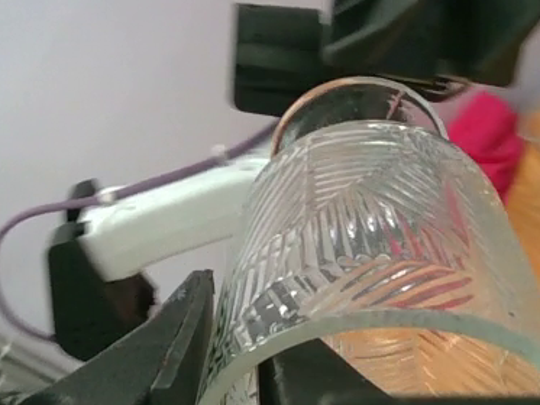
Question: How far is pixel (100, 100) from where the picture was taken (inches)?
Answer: 30.7 in

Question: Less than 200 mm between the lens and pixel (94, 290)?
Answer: no

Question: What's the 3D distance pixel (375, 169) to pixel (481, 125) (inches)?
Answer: 28.1 in

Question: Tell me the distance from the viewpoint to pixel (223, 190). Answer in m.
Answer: 0.447 m

